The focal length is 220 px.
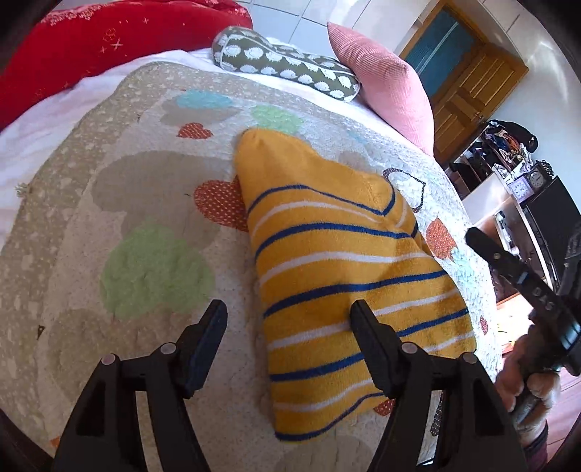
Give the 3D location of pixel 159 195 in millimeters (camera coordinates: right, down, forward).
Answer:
(-123, -47, 183)

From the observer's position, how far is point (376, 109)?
21.33 inches

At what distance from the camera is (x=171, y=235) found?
6.73 inches

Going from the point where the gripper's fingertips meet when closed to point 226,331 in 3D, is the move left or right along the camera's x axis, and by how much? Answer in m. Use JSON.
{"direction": "left", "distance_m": 0.045}

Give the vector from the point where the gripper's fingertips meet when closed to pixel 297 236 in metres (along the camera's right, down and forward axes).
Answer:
(0.006, -0.040, 0.009)

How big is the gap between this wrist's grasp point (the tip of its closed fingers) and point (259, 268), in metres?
0.030

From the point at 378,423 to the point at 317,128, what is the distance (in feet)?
1.377

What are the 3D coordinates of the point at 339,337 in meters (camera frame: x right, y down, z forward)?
(0.028, 0.052, 0.113)

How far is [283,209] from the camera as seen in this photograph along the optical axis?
153 millimetres

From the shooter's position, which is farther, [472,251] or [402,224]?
[472,251]

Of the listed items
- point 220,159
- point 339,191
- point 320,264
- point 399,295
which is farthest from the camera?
point 220,159

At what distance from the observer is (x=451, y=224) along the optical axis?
0.386m

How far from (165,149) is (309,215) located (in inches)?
7.43

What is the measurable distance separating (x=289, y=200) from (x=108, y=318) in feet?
0.522

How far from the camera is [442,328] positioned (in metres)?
0.147

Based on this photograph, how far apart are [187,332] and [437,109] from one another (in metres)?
3.309

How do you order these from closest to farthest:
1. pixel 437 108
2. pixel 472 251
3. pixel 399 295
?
pixel 399 295 < pixel 472 251 < pixel 437 108

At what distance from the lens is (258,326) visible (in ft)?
0.528

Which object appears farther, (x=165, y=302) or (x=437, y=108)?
(x=437, y=108)

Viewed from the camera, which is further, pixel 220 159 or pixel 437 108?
pixel 437 108

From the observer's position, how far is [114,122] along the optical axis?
0.196 meters

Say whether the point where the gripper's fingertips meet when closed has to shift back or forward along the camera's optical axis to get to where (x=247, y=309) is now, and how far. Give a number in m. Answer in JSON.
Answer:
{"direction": "forward", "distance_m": 0.035}

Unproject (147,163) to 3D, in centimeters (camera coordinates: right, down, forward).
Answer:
(-15.0, -8.5, 19.2)

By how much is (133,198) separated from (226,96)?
250 mm

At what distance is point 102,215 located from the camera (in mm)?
147

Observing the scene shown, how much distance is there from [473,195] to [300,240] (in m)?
1.852

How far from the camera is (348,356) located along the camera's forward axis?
110 mm
